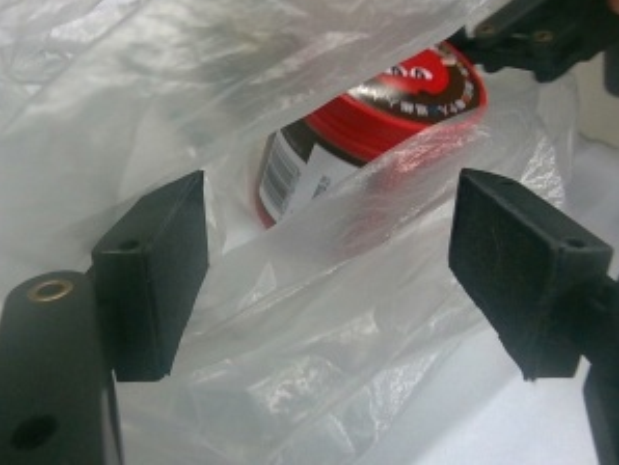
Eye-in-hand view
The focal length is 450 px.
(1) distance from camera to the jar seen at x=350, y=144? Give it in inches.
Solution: roughly 5 inches
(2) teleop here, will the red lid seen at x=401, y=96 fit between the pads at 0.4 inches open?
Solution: nope
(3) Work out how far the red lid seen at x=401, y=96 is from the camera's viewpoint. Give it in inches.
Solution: roughly 5 inches
